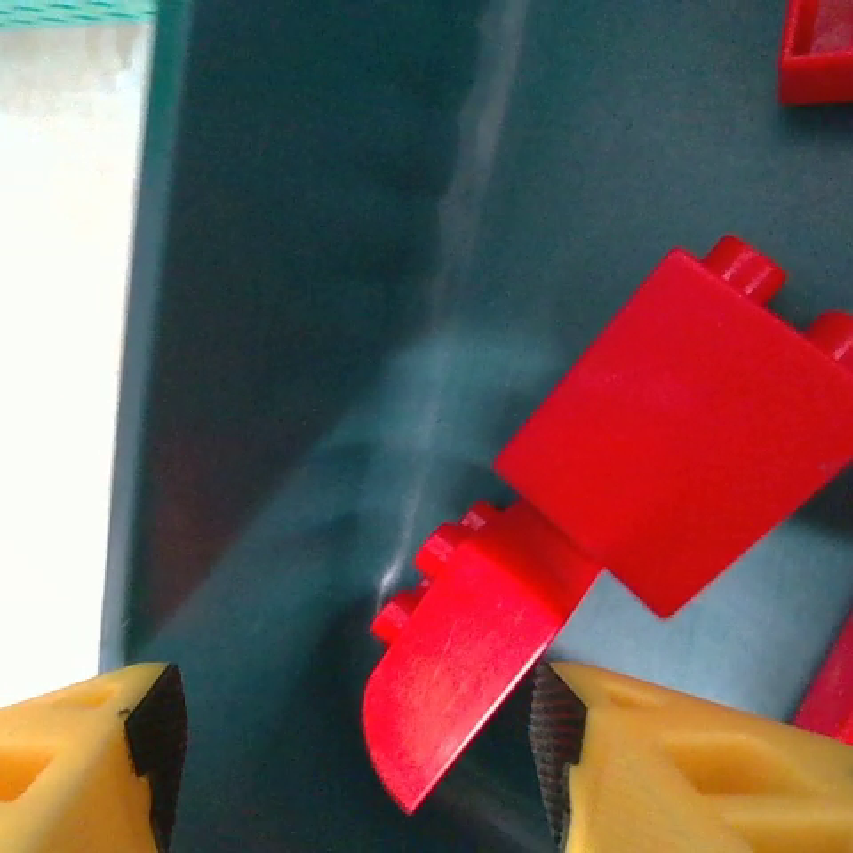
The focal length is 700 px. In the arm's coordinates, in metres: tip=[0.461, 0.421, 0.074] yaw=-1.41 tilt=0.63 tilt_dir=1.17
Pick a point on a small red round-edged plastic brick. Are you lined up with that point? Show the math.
Small red round-edged plastic brick: at (471, 667)
Going straight down, the gripper lands at: (428, 641)
Offset right in the image ≈ 0.008 m
Offset up in the image ≈ -0.002 m
Image right, in the arm's axes = (cos(yaw), sin(yaw)) = (cos(-1.41), sin(-1.41)) = (0.160, -0.987)
Image up, in the arm's axes = (-sin(yaw), cos(yaw)) = (0.987, 0.160)
Move = offset right · image right + offset up · image up = 0.008 · (0.160, -0.987) + (-0.002) · (0.987, 0.160) = (-0.001, -0.008) m
Goal = tip + move = (0.461, 0.421) + (-0.001, -0.008) = (0.460, 0.413) m
Distance to move = √((-0.001)² + (-0.008)²) = 0.008 m
Lined up (within 0.02 m)? 0.008 < 0.02, so yes
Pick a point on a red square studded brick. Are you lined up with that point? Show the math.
Red square studded brick: at (685, 445)
Going straight down, the gripper lands at: (428, 641)
Offset right in the image ≈ 0.036 m
Offset up in the image ≈ 0.034 m
Image right, in the arm's axes = (cos(yaw), sin(yaw)) = (cos(-1.41), sin(-1.41)) = (0.160, -0.987)
Image up, in the arm's axes = (-sin(yaw), cos(yaw)) = (0.987, 0.160)
Move = offset right · image right + offset up · image up = 0.036 · (0.160, -0.987) + 0.034 · (0.987, 0.160) = (0.039, -0.030) m
Goal = tip + move = (0.461, 0.421) + (0.039, -0.030) = (0.500, 0.391) m
Distance to move = √(0.039² + (-0.030)²) = 0.049 m
Lined up (within 0.02 m)? 0.049 ≥ 0.02, so no
